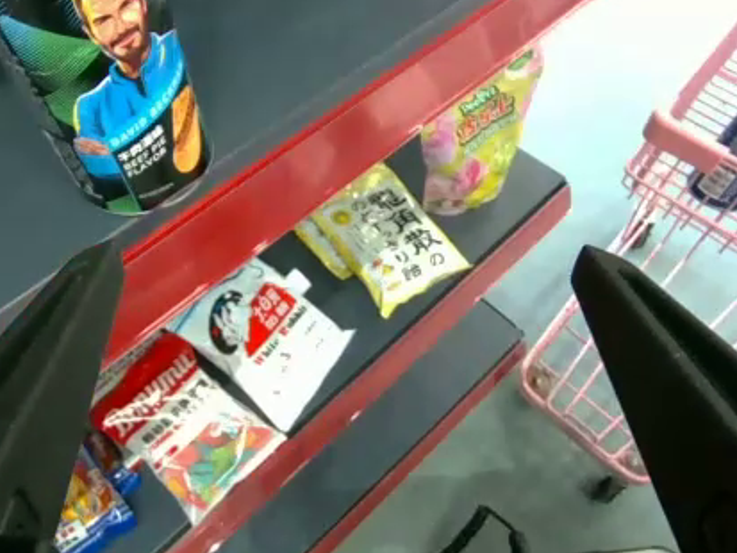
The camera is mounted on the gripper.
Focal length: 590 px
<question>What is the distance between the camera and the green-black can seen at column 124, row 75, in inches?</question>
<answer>7.9 in</answer>
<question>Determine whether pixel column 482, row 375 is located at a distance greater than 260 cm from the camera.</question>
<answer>nope</answer>
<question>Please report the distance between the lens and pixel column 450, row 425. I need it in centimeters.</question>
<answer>103.6 cm</answer>
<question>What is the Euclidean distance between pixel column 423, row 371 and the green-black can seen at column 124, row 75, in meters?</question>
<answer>0.893 m</answer>
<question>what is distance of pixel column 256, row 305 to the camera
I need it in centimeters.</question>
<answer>63.5 cm</answer>
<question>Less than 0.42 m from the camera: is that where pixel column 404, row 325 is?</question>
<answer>nope</answer>
